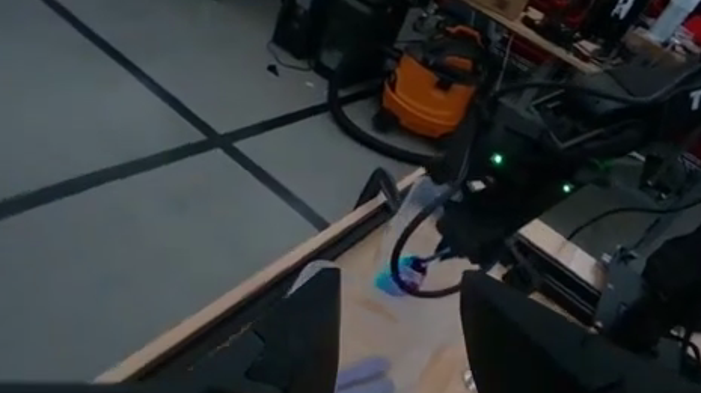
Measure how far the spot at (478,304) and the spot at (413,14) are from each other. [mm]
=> About 3213 millimeters apart.
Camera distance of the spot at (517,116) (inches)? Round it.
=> Its depth is about 16 inches.
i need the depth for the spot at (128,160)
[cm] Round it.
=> 186 centimeters from the camera.
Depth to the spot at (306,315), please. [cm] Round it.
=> Roughly 8 centimeters from the viewpoint.
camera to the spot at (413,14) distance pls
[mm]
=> Depth: 3066 millimeters.
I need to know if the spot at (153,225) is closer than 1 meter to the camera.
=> No
